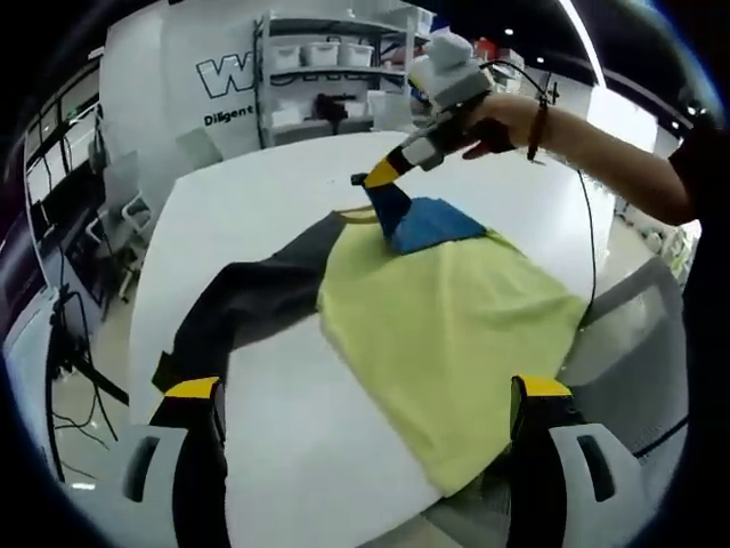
Find out if the surface at (x=544, y=349) is farther than 0.5 m from the camera
True or false?
false
Camera-to-surface at (x=517, y=153) range? Answer in m. Just the number.
1.15
Distance of the surface at (x=209, y=142) from the lens? Answer in m. Just the number.
1.48
Find the distance between the surface at (x=324, y=363) and the surface at (x=209, y=142). Answer in m. Just the number.
2.18
Could you estimate how far the surface at (x=321, y=432) is from the camera? Answer in m. Just the number.
0.18
